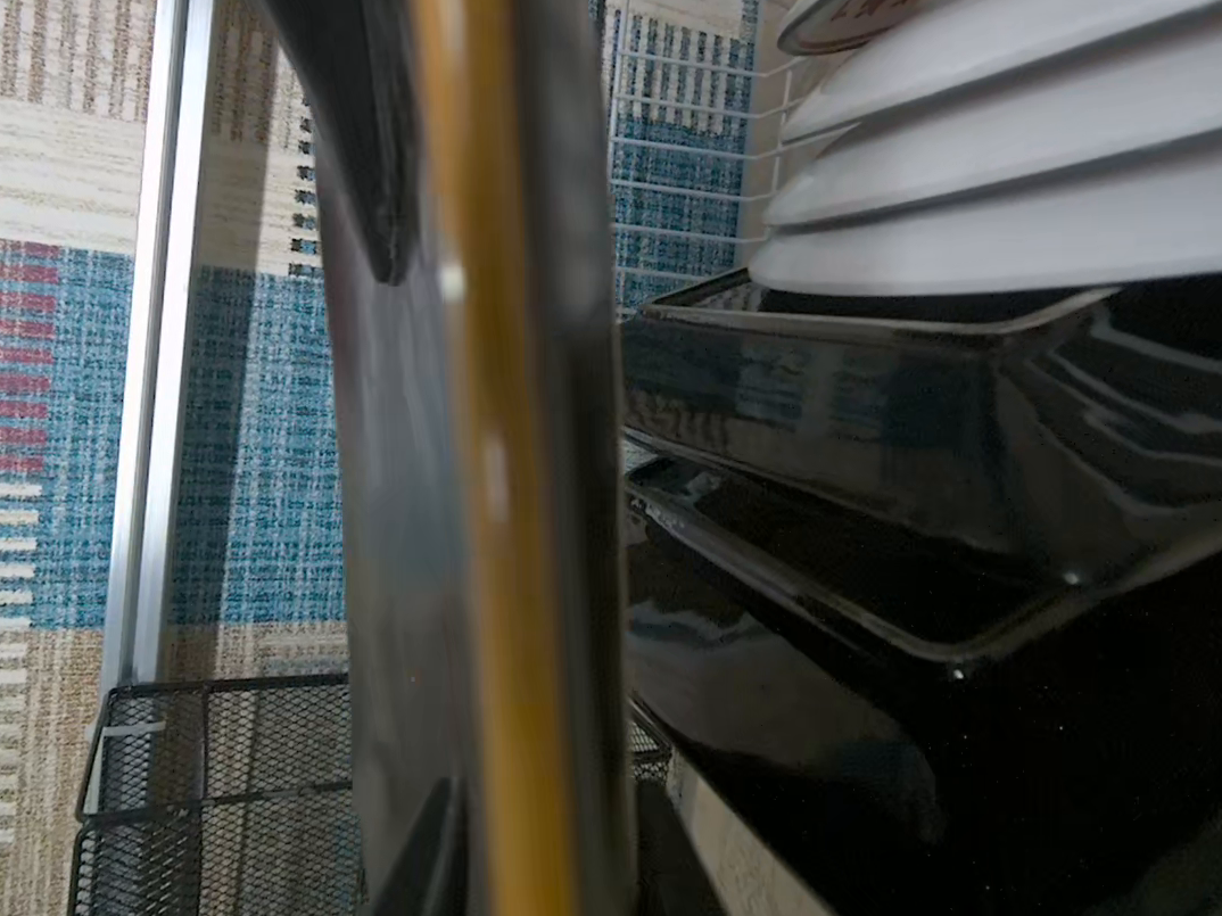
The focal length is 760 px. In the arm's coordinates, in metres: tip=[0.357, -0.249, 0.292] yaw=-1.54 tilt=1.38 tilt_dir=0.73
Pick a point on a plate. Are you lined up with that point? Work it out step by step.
Plate: pixel (1183, 74)
Where the gripper would land, going straight down: (960, 800)
Gap right in the image ≈ 0.038 m
Gap up in the image ≈ 0.103 m
Image right, in the arm's axes = (cos(yaw), sin(yaw)) = (cos(-1.54), sin(-1.54)) = (0.031, -1.000)
Image up, in the arm's axes = (-sin(yaw), cos(yaw)) = (1.000, 0.031)
Move = gap right × image right + gap up × image up = 0.038 × (0.031, -1.000) + 0.103 × (1.000, 0.031) = (0.104, -0.035) m
Target = tip + move = (0.357, -0.249) + (0.104, -0.035) = (0.461, -0.284) m
Distance to move = √(0.104² + (-0.035)²) = 0.110 m
Lined up (within 0.02 m)? 0.110 ≥ 0.02, so no
